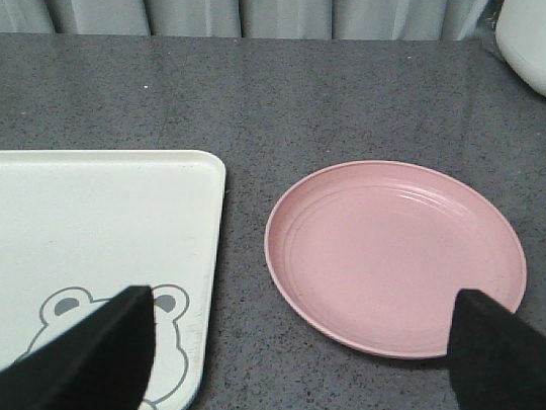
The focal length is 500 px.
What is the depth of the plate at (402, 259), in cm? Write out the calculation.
True size ≈ 19.4 cm
Opposite edges: (266, 259), (524, 259)
Size in the image = 524 - 266 = 258 px
Distance = focal length × true size / size in the image = 500 × 19.4 / 258 = 37.6 cm
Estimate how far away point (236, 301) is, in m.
0.378
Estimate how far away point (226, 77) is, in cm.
62.8
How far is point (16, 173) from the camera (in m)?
0.473
